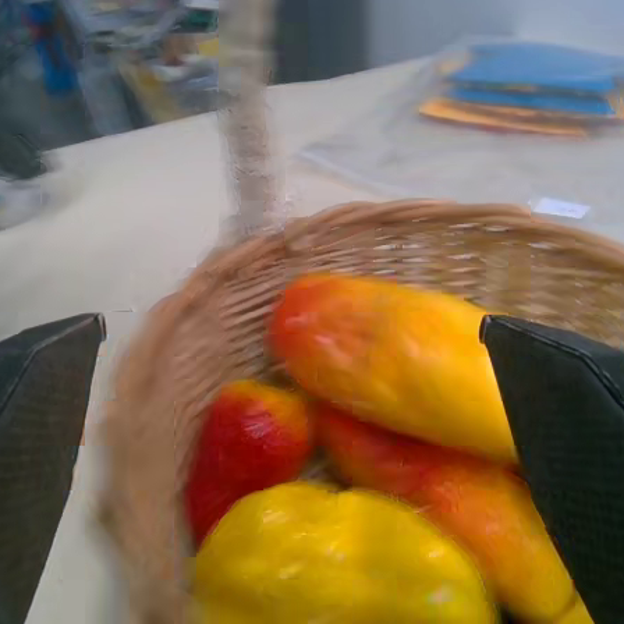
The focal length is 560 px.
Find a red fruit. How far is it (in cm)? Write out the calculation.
Position in the image: (251, 442)
Endpoints: (186, 482), (304, 403)
Span in the image = √((304 − 186)² + (482 − 403)²) = 142 px
Actual span ≈ 5.5 cm
Distance from the camera = focal length × actual span ÷ span in the image = 560 × 5.5 ÷ 142 = 21.7 cm
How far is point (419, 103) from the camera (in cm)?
61.6
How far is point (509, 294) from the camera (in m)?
0.242
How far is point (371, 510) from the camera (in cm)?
17.5
